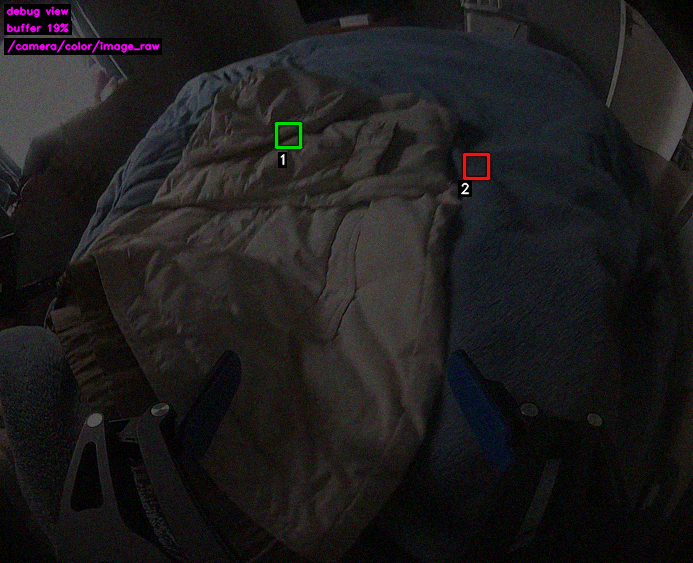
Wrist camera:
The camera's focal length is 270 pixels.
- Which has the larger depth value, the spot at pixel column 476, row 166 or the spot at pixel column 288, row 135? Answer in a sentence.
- Measured from the camera, the farther of the spot at pixel column 476, row 166 and the spot at pixel column 288, row 135 is the spot at pixel column 288, row 135.
